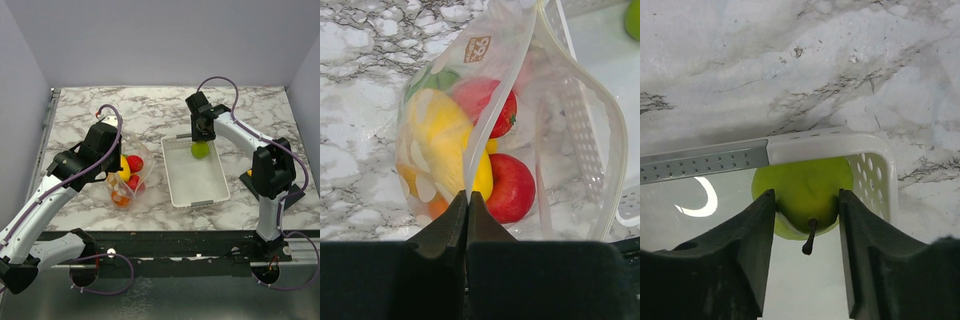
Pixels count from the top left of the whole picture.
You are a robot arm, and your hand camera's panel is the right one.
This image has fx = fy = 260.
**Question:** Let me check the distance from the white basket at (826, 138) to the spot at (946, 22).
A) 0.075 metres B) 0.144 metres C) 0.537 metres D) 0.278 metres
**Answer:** B) 0.144 metres

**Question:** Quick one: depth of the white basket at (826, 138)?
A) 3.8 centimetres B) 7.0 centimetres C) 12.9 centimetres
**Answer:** C) 12.9 centimetres

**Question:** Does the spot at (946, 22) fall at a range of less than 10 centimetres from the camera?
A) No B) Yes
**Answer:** A) No

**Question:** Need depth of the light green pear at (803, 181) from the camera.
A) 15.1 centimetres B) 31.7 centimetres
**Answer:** A) 15.1 centimetres

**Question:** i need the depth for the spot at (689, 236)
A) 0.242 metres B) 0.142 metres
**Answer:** A) 0.242 metres

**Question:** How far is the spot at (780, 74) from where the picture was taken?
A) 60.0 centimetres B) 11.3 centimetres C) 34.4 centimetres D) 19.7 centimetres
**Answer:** D) 19.7 centimetres

